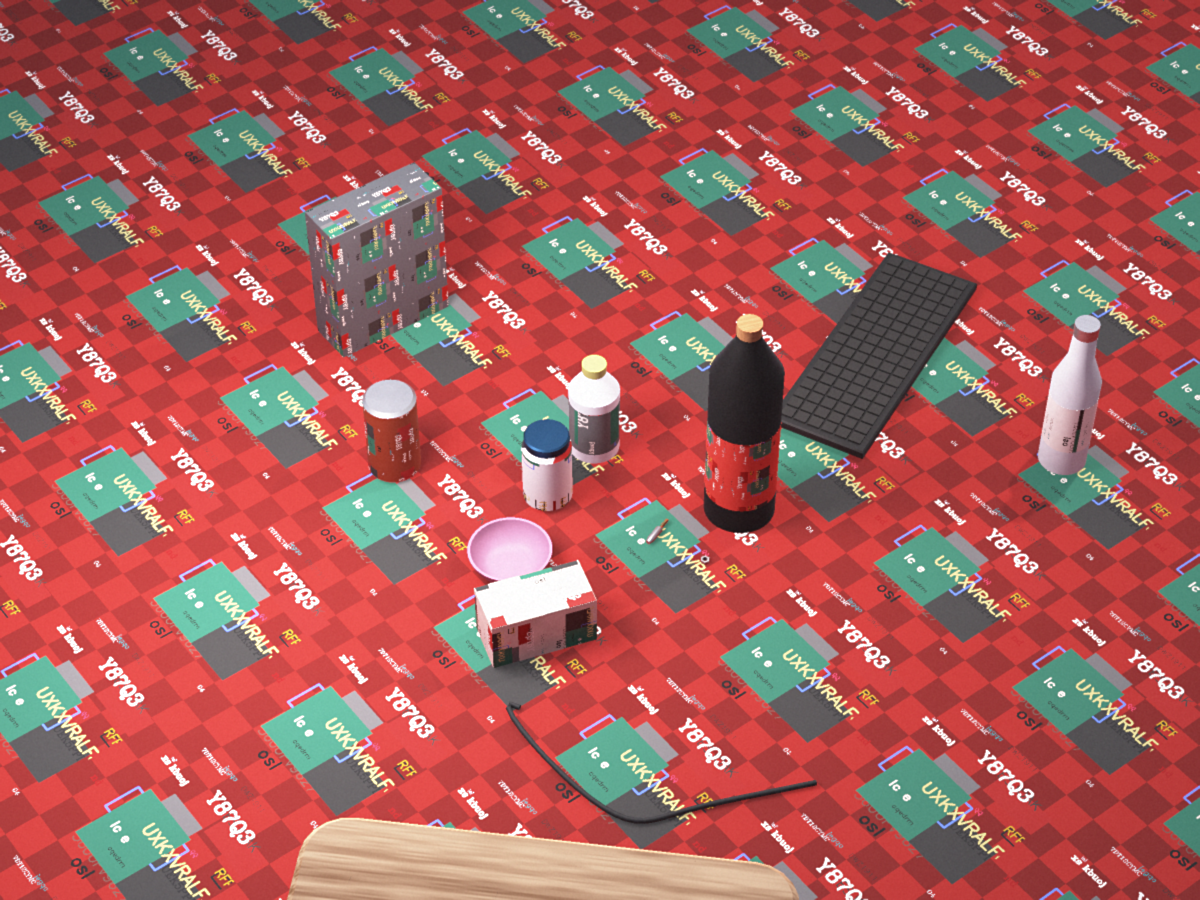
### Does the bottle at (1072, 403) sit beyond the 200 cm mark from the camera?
yes

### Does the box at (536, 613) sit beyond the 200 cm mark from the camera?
yes

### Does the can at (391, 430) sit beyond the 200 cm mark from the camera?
yes

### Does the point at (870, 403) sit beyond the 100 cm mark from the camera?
yes

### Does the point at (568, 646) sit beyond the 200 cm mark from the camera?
yes

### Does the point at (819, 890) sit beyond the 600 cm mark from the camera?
no

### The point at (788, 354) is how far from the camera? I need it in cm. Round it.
331 cm

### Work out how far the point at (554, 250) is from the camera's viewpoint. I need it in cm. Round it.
345 cm

